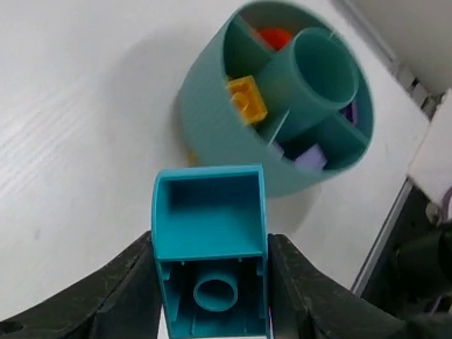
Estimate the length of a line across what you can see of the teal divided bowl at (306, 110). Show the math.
True size ≈ 15.1 cm
Edge pixels: (196, 60), (368, 140)
Size in pixels = √((368 - 196)² + (140 - 60)²) = 190 px
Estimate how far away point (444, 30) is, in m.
0.588
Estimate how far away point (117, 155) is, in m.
0.356
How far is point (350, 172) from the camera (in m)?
0.485
